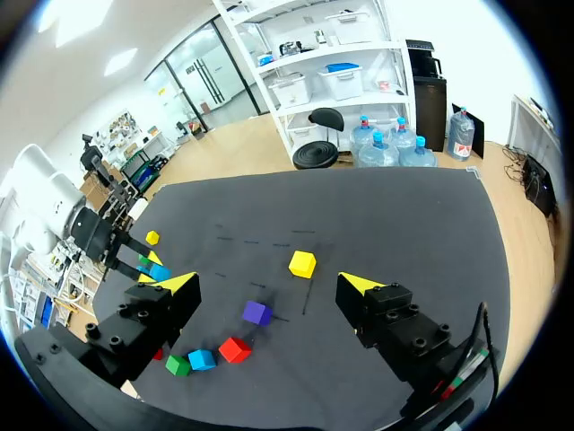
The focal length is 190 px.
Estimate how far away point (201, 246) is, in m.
0.429
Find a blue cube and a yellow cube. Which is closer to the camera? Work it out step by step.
Blue cube: pixel (202, 361), depth: about 20.4 cm
Yellow cube: pixel (303, 262), depth: about 27.4 cm
Comparison: 20.4 < 27.4
Closer: blue cube
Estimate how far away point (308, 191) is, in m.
0.412
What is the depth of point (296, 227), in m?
0.359
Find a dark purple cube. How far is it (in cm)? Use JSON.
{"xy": [256, 313], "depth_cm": 24.0}
